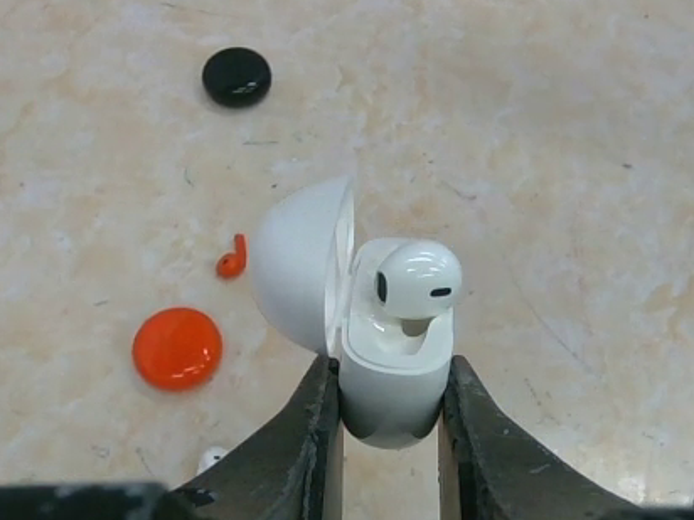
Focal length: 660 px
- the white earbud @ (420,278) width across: 0.015 metres
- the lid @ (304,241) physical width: 0.019 metres
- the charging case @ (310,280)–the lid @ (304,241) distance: 0.009 metres
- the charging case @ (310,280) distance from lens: 0.113 metres
